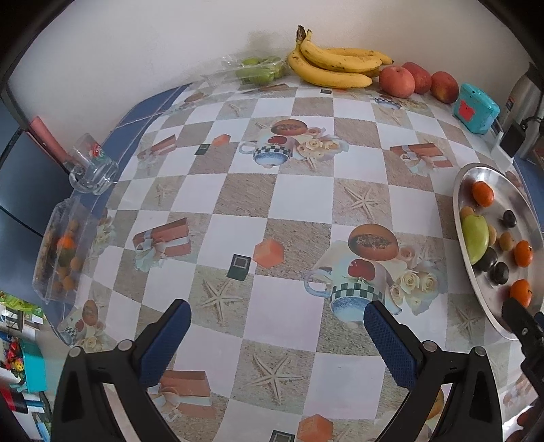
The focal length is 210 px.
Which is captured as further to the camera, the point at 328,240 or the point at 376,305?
the point at 328,240

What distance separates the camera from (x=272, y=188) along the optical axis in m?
0.234

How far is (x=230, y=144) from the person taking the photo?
27.9cm

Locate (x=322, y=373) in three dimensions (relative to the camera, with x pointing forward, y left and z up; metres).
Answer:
(0.150, -0.040, -0.115)

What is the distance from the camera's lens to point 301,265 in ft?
0.631

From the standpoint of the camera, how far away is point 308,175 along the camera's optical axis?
9.20 inches

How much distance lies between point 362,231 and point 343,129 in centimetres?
16.2

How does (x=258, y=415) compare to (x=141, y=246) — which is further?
(x=141, y=246)

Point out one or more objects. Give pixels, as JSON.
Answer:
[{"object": "glass mug", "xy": [92, 167]}, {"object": "tray", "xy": [476, 177]}]

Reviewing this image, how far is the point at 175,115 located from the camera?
34.6 cm

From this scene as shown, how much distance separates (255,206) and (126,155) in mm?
356

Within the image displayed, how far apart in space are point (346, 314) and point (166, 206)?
251 mm

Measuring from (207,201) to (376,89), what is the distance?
1.248 feet

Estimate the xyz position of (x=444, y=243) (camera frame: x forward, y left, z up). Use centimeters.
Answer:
(17.4, -18.5, -0.4)

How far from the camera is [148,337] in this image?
2.70 inches

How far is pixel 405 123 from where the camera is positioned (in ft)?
0.816

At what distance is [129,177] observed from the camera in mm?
302

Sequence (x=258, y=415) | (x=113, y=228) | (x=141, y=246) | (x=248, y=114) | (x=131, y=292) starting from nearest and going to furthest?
(x=258, y=415), (x=131, y=292), (x=141, y=246), (x=113, y=228), (x=248, y=114)
